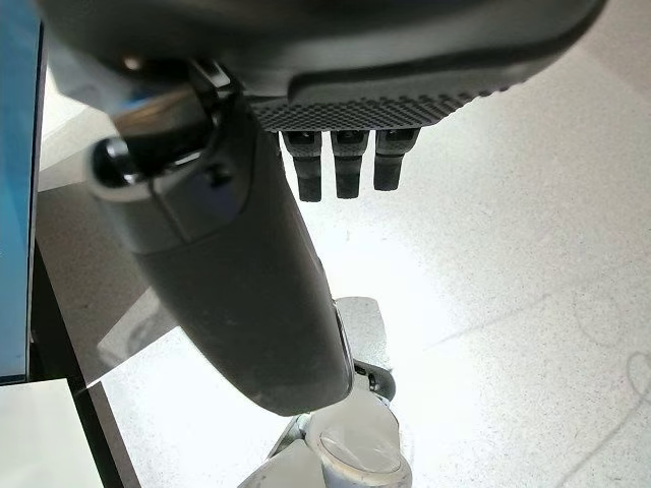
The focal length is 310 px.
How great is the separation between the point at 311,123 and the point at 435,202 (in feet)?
1.978

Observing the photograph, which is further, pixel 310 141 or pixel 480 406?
pixel 480 406

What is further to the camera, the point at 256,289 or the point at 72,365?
the point at 72,365

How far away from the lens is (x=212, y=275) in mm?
56

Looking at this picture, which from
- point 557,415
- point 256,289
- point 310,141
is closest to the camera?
point 256,289

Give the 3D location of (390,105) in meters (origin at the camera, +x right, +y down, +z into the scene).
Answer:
(0.013, -0.031, 0.063)

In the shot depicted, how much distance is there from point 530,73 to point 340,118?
38 millimetres

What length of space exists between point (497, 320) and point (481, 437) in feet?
0.656

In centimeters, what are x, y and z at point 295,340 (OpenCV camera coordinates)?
(-0.7, 2.2, 7.7)

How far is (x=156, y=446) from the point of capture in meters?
0.592

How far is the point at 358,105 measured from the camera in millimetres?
64

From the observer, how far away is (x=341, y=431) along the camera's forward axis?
0.233 m

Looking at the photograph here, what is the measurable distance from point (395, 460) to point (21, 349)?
0.505 m

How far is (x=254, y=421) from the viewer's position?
0.575m

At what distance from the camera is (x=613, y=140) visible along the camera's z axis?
2.000 ft

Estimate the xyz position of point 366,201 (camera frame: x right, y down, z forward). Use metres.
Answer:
(0.089, -0.111, 0.650)

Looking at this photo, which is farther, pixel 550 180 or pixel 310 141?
pixel 550 180

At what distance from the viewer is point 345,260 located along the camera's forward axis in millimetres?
626

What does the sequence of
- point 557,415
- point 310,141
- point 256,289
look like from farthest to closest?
point 557,415 > point 310,141 > point 256,289

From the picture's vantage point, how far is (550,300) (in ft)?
1.817

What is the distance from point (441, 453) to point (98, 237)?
844 millimetres

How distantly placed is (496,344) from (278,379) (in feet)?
1.902

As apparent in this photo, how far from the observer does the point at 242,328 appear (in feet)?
0.226
